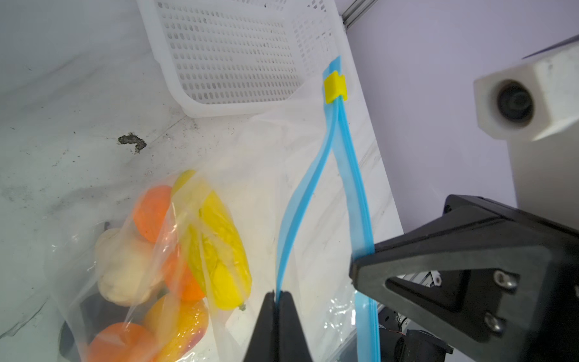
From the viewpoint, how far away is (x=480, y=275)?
11.4 centimetres

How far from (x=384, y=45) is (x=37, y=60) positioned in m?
0.720

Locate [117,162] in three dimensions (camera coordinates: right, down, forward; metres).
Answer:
(-0.226, -0.022, 0.274)

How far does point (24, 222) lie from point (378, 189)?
649 mm

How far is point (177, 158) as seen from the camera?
1.043 feet

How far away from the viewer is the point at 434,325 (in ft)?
0.373

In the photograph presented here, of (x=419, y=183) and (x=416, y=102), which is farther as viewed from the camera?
(x=419, y=183)

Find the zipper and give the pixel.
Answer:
(310, 179)

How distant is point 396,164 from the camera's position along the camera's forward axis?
26.76 inches

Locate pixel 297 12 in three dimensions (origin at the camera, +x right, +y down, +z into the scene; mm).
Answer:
(16, -336, 468)

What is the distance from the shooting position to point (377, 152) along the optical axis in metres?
0.632

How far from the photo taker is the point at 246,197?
37.3 cm

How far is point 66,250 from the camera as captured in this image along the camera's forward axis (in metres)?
0.233

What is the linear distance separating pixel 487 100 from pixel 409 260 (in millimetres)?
86

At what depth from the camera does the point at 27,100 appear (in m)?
0.234

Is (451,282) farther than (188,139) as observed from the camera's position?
No

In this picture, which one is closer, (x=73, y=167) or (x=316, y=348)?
(x=73, y=167)

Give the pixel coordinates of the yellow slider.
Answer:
(335, 87)

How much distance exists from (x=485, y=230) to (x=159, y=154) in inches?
13.68
